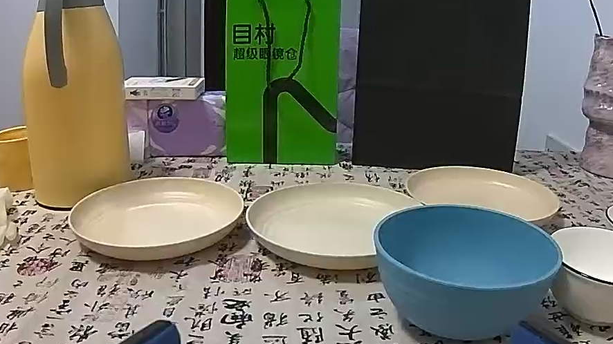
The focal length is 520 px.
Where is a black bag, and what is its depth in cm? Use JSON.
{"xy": [443, 63], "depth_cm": 76.4}
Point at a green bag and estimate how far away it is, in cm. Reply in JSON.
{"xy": [281, 75], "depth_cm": 77.7}
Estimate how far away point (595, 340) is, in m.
0.39
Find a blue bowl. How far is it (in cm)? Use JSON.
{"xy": [467, 269], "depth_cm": 46.2}
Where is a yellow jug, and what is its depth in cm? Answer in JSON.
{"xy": [76, 84], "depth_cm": 55.9}
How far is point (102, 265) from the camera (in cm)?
48.3
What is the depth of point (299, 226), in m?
0.59
